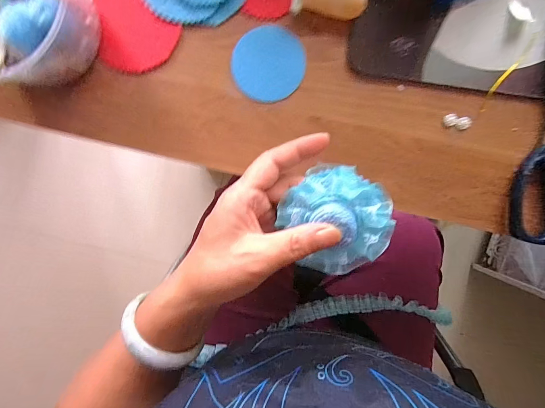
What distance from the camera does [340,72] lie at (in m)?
0.238

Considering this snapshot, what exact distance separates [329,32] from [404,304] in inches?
14.91

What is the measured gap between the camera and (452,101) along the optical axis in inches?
9.45

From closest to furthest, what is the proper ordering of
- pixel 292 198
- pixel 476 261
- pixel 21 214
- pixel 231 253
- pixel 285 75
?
pixel 231 253 → pixel 292 198 → pixel 285 75 → pixel 476 261 → pixel 21 214

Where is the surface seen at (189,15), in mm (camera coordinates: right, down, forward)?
(-65, -149, 231)

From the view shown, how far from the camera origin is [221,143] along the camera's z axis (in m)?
0.247

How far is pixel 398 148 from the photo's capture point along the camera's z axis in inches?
9.58

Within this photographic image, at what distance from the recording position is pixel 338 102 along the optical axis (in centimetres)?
24.0

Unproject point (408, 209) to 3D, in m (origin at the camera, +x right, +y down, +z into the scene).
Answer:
(0.117, 0.005, 0.252)

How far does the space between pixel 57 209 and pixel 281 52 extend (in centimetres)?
127.0

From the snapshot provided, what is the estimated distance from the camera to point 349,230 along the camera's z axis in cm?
19.5

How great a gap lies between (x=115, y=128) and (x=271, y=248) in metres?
0.170

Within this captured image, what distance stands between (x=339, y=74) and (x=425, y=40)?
7.2 centimetres

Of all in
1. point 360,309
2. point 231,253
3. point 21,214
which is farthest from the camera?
point 21,214

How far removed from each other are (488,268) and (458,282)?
0.104 m

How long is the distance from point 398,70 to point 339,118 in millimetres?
60

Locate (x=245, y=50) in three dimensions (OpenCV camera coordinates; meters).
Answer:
(-0.022, -0.124, 0.236)

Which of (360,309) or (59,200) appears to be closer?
(360,309)

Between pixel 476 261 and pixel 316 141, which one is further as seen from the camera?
pixel 476 261

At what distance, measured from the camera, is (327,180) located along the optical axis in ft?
0.676

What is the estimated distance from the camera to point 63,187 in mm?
1129

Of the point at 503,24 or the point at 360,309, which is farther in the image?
the point at 360,309

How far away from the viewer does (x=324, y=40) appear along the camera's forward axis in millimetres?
234
